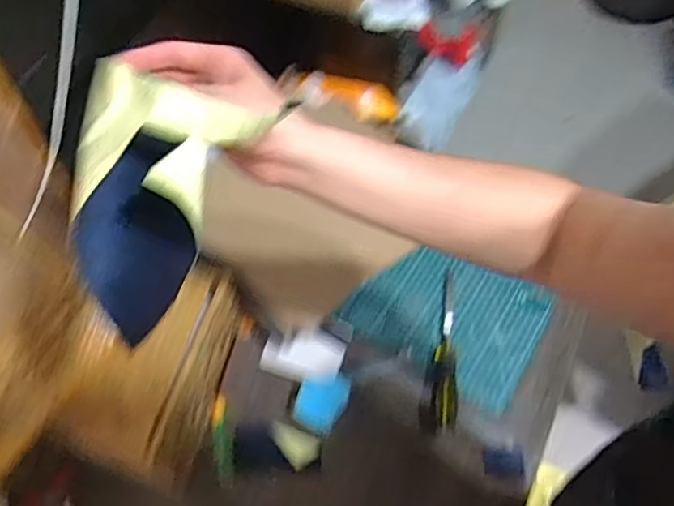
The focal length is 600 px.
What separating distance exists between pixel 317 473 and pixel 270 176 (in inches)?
18.83

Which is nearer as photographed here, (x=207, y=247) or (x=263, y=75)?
(x=263, y=75)

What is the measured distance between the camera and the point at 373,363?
2.822ft

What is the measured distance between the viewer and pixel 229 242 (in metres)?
0.817

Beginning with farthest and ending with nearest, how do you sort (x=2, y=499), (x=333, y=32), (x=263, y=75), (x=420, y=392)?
(x=333, y=32)
(x=420, y=392)
(x=2, y=499)
(x=263, y=75)

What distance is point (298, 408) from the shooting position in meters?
0.828

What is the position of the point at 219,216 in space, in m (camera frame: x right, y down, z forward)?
(-0.155, -0.049, 0.792)

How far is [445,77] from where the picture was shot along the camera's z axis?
1.560 meters

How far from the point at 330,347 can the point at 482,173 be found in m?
0.477

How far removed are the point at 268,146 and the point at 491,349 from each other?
591 millimetres

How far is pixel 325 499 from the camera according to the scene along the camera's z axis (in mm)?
754

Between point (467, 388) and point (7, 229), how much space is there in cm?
61.9

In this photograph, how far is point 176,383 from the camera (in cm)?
70.9

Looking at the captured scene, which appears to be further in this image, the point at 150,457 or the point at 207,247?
the point at 207,247

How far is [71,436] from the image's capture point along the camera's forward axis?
0.698 metres

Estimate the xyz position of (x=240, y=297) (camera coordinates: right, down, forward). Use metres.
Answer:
(-0.137, 0.062, 0.844)

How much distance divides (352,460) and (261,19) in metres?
0.990

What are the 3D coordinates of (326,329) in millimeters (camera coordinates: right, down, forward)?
(-15, 113, 891)

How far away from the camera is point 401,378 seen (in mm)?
857

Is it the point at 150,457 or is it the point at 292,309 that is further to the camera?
the point at 292,309

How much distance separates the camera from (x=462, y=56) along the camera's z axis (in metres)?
1.643

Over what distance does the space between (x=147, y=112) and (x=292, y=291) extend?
0.534m

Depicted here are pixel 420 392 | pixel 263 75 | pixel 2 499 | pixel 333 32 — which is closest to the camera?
pixel 263 75
